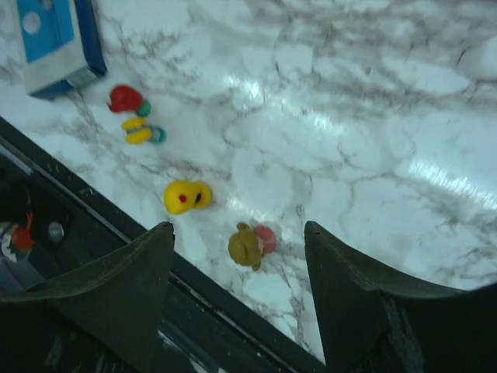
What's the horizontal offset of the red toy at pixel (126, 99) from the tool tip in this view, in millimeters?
131 mm to the left.
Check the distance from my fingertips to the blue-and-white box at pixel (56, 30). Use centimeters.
41.6 cm.
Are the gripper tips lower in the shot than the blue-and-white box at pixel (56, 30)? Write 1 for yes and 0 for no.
1.
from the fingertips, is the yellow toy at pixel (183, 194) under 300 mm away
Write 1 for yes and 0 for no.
1
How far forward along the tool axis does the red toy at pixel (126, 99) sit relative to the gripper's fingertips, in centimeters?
21.5 cm.
